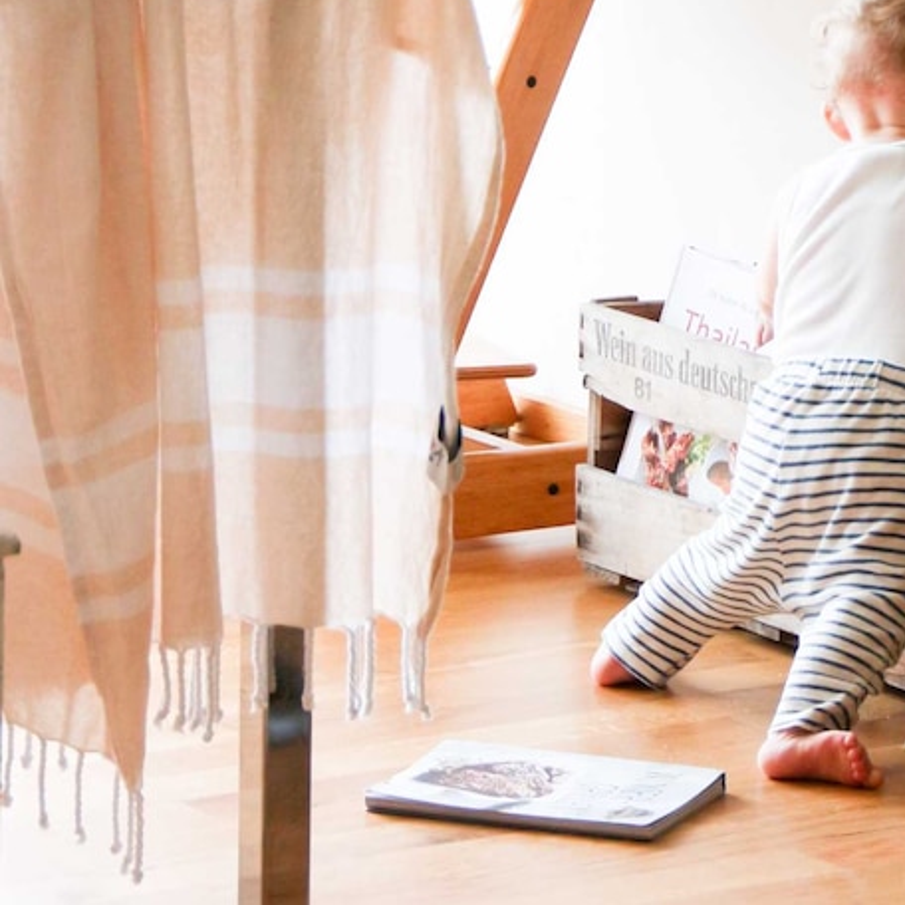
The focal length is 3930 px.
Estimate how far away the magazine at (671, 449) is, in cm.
359.3
